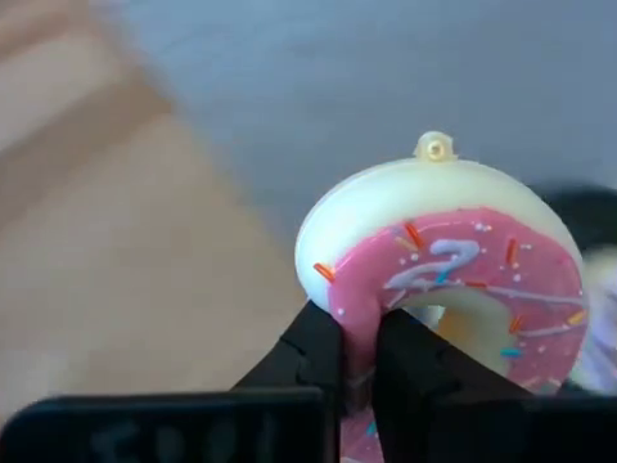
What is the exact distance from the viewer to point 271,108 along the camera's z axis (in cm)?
18.7

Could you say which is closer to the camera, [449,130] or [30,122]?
[30,122]

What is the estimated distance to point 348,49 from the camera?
19.1 cm

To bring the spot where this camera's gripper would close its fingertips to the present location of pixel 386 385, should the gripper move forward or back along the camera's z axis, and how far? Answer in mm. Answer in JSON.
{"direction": "back", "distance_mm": 32}

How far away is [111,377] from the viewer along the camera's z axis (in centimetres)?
18.7

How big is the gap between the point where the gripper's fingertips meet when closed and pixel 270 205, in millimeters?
95

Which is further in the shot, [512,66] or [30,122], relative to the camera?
[512,66]

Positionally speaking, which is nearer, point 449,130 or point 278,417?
point 278,417

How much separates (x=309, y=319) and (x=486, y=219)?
0.040 metres

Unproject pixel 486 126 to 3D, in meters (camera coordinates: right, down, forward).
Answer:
(0.093, -0.055, 0.215)

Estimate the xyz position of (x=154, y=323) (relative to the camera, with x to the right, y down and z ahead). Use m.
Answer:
(-0.069, 0.041, 0.188)

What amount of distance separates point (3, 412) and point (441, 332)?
188mm

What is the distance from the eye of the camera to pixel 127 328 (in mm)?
185

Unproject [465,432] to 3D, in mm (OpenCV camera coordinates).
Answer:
(19, 24, 48)

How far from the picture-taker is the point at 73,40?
16.5cm

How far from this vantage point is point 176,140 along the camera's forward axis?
0.179 metres

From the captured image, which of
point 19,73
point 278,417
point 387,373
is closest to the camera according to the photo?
point 278,417

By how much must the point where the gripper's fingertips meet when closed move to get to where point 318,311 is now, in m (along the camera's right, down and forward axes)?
(-0.011, -0.003, -0.020)

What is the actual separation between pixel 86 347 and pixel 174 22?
14.3 centimetres

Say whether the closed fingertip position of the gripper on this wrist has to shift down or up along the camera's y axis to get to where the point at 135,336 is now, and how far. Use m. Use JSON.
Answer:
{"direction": "down", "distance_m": 0.026}

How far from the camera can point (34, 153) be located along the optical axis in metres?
0.167

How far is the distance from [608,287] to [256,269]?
184mm

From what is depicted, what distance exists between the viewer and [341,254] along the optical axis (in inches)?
3.16

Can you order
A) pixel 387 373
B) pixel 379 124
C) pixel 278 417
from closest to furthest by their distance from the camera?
pixel 278 417 → pixel 387 373 → pixel 379 124

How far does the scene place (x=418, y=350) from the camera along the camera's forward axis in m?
0.072

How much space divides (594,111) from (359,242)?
226 millimetres

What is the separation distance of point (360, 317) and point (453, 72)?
16.8 cm
